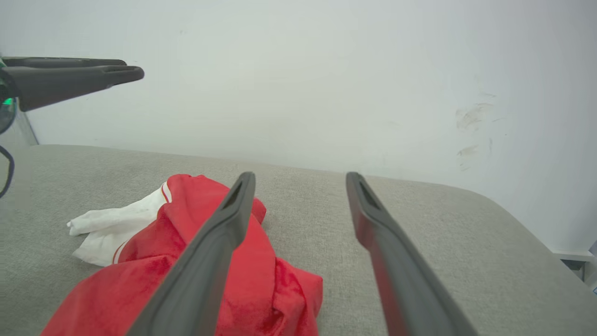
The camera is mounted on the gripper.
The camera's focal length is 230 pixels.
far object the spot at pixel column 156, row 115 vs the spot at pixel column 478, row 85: The spot at pixel column 156, row 115
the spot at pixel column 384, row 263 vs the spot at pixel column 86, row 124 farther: The spot at pixel column 86, row 124
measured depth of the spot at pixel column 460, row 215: 35.2 centimetres
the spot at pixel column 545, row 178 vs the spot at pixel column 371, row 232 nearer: The spot at pixel column 371, row 232
